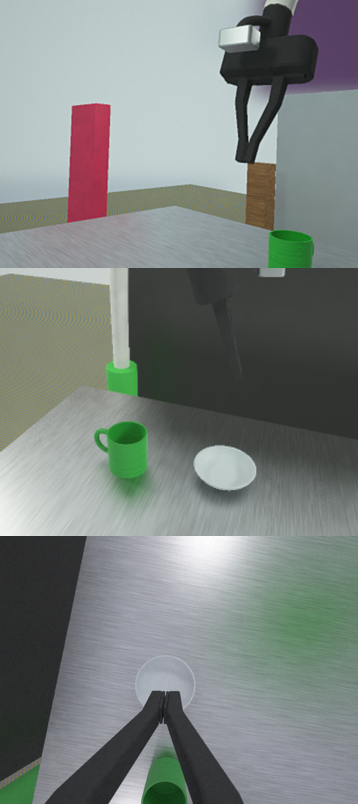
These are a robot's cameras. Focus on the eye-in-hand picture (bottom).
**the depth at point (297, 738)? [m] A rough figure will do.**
Depth: 0.36 metres.

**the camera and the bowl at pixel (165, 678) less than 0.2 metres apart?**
no

